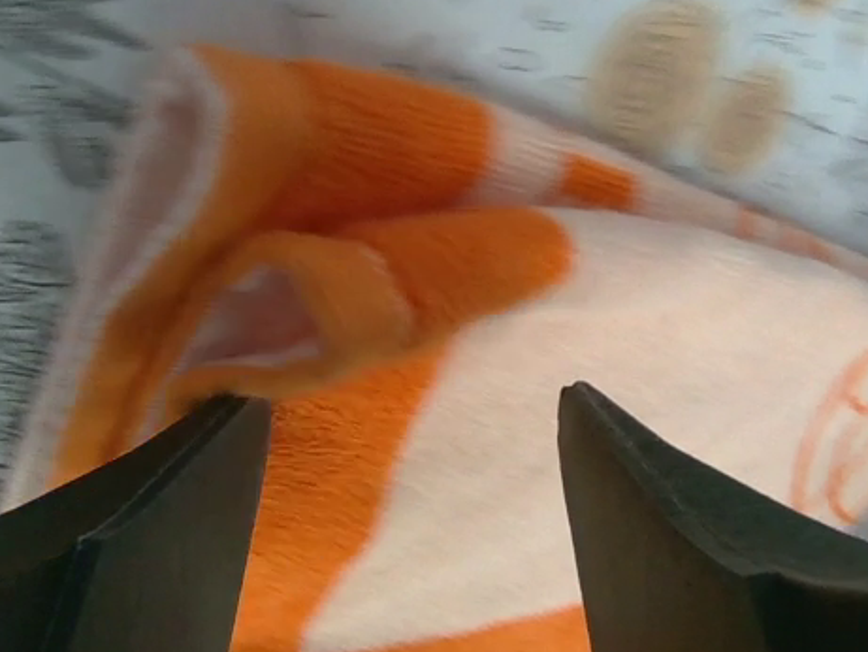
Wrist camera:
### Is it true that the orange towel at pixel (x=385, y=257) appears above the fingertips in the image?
Yes.

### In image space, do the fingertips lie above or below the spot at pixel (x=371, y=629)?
Above.

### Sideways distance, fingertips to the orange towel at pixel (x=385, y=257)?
Left: 0.2 in.

